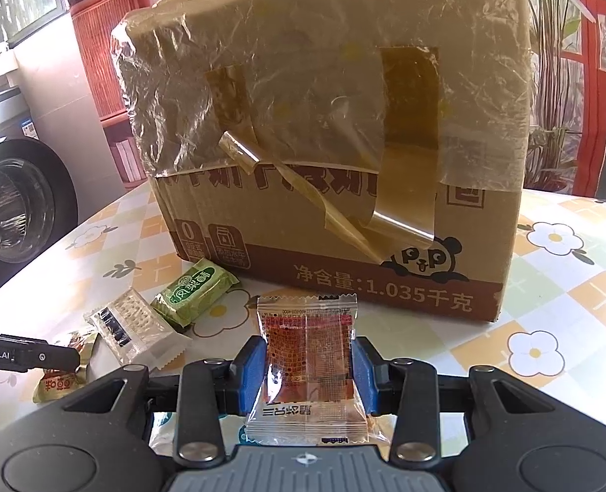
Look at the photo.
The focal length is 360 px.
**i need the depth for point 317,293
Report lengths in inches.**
11.0in

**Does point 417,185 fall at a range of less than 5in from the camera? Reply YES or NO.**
NO

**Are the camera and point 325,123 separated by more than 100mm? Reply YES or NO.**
YES

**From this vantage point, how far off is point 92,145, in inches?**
42.7in

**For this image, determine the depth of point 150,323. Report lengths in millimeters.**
254mm

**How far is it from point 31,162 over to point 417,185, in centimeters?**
120.4cm

